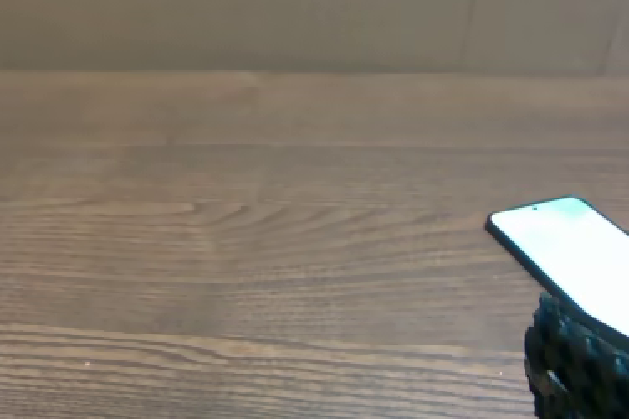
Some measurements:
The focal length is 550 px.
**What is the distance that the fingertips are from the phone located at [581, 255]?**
32.1 cm

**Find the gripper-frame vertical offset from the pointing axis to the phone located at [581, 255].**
13.9 cm down

